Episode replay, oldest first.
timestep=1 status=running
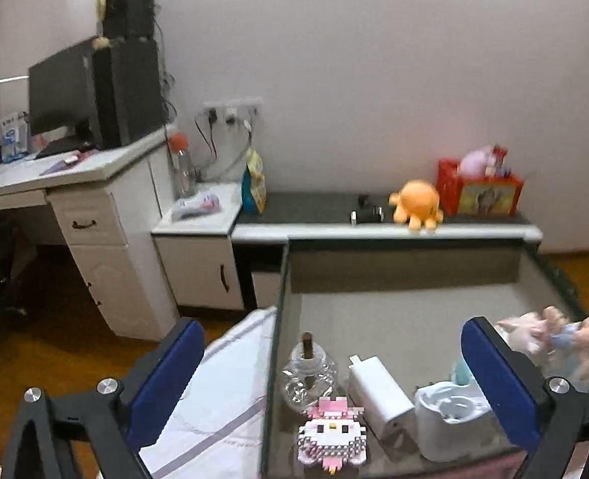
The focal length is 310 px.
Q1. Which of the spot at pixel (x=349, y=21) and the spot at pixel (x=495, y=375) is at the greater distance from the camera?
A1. The spot at pixel (x=349, y=21).

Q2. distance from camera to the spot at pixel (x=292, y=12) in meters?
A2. Roughly 0.92 m.

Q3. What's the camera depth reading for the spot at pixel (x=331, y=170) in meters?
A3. Roughly 1.24 m.

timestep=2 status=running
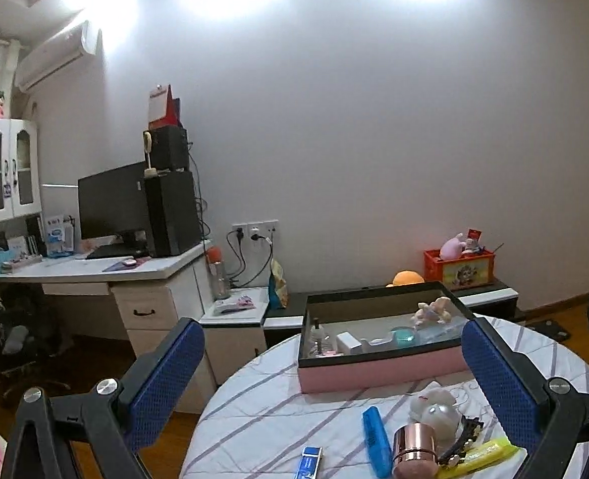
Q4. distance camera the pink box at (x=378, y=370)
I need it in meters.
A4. Roughly 0.38 m.

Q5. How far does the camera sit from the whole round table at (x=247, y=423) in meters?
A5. Roughly 0.34 m.

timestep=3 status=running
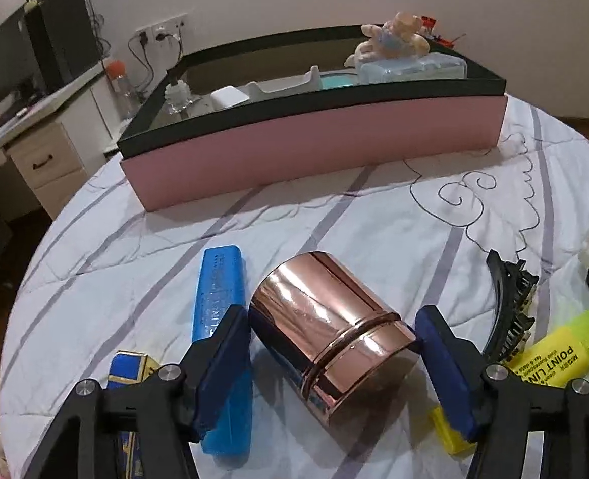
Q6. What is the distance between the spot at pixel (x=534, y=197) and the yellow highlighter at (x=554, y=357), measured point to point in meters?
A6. Roughly 0.12 m.

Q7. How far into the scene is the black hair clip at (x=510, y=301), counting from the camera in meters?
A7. Roughly 0.11 m.

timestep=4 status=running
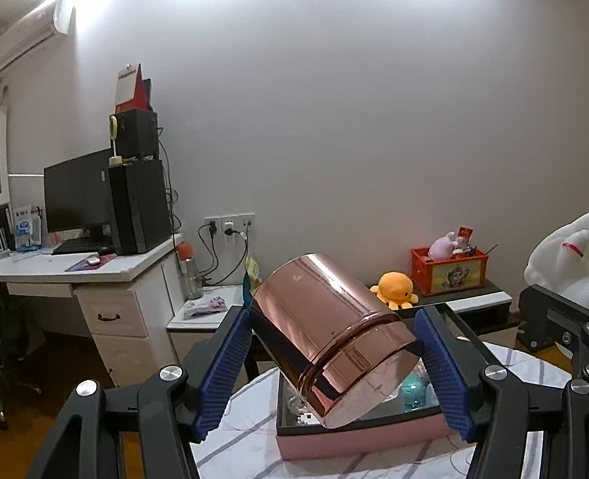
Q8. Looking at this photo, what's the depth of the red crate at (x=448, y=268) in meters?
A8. Roughly 1.22 m.

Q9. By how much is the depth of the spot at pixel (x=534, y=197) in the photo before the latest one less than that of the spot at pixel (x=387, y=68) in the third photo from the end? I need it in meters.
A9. 1.18 m.

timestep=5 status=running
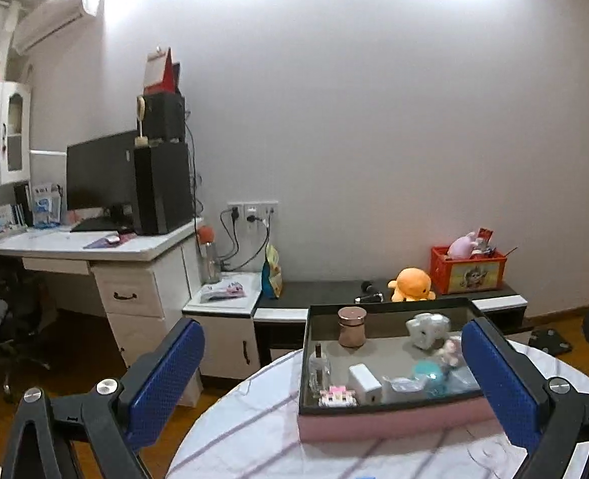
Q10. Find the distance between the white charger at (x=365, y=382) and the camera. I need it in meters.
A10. Roughly 0.32 m.

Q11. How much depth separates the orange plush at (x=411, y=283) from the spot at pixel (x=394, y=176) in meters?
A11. Roughly 0.18 m.

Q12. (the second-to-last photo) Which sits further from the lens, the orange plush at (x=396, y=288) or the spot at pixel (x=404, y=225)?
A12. The spot at pixel (x=404, y=225).

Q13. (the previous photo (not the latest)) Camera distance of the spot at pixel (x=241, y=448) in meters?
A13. Roughly 0.30 m.

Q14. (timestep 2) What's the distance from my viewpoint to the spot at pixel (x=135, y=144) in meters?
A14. Roughly 1.56 m.

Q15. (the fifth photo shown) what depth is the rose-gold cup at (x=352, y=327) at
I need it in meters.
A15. Roughly 0.45 m.

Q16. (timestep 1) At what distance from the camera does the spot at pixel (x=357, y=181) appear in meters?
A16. Roughly 1.26 m.

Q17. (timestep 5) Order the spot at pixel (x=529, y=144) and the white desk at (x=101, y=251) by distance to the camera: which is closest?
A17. The white desk at (x=101, y=251).

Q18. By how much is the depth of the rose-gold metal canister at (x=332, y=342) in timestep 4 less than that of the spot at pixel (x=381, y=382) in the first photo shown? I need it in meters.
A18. 0.10 m.

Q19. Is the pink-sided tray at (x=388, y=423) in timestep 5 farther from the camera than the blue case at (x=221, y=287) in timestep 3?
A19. Yes.

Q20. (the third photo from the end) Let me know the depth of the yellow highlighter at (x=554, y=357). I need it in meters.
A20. Roughly 0.09 m.

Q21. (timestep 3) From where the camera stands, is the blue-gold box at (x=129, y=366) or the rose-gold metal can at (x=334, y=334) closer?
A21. The rose-gold metal can.

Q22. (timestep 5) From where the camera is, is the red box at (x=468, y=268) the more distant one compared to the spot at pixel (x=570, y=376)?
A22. Yes.

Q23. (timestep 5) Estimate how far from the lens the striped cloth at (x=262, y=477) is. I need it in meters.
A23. Roughly 0.24 m.

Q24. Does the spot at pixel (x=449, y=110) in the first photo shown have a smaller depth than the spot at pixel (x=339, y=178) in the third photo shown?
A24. No.

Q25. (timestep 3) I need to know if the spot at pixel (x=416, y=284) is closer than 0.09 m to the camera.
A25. No.

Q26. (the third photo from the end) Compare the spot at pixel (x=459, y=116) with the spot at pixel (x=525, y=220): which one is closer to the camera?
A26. The spot at pixel (x=525, y=220).

